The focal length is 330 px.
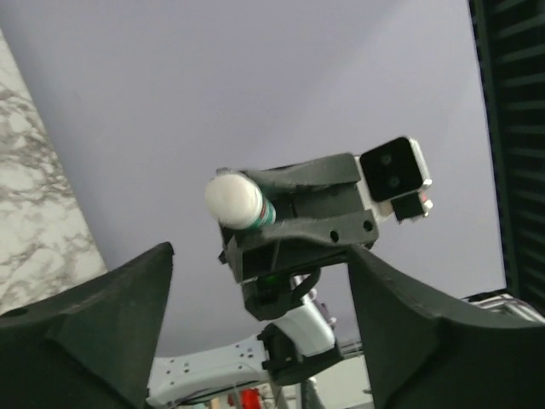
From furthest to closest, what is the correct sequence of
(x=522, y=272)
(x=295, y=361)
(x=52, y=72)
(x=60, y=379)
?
(x=522, y=272)
(x=52, y=72)
(x=295, y=361)
(x=60, y=379)

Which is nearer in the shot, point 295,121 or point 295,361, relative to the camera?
point 295,361

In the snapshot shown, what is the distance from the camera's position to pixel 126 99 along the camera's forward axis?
2.405 feet

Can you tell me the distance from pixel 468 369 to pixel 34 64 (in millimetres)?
918

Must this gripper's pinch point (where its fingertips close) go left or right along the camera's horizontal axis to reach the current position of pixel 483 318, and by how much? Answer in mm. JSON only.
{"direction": "right", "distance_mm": 50}

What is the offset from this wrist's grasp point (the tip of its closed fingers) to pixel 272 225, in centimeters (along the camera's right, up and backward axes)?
(0.5, 1.1, -0.5)

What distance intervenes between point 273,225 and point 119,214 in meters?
0.727

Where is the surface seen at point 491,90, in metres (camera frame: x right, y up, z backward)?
(1.513, 0.824, -2.308)

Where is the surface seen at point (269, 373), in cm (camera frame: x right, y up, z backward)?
(-0.9, -26.1, -52.5)

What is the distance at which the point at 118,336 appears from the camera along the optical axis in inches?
3.80

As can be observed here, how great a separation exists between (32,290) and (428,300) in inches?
25.82

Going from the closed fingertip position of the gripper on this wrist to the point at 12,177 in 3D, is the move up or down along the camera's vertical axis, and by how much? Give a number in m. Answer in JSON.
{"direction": "up", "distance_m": 0.073}

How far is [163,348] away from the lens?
874 millimetres

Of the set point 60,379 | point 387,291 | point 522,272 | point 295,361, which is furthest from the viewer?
point 522,272

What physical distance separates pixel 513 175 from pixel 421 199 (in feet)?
8.747

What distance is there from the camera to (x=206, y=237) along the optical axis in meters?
0.809

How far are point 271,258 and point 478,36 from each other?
2.743 metres

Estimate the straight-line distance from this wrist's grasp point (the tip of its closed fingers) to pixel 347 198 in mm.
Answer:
105

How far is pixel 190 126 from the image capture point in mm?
750

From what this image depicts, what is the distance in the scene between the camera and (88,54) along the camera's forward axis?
71.1 centimetres

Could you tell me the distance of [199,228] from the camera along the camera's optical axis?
31.64 inches

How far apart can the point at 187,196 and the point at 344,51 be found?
475 millimetres

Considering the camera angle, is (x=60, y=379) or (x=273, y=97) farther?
(x=273, y=97)

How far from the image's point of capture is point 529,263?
248.4 centimetres

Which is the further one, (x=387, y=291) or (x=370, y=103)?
(x=370, y=103)

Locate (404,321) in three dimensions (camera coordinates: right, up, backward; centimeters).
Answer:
(3.3, -2.9, -8.6)

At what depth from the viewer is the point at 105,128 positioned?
0.743 meters
